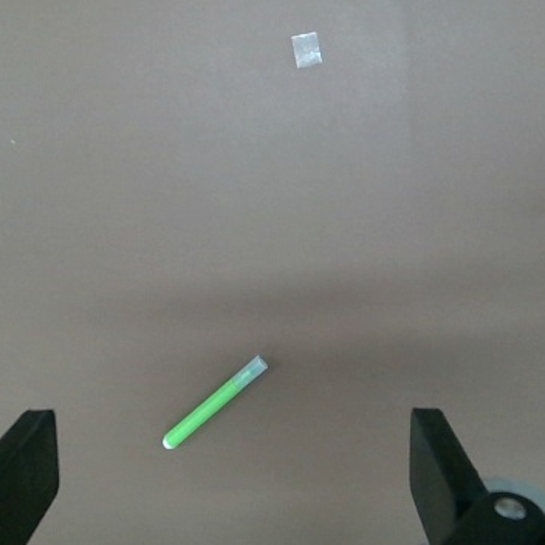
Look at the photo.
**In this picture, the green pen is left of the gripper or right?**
left

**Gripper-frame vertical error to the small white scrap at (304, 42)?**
up: 170 millimetres

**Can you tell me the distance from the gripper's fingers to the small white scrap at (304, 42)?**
450 millimetres

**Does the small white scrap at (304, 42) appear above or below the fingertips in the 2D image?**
above

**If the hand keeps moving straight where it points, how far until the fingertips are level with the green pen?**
410 millimetres

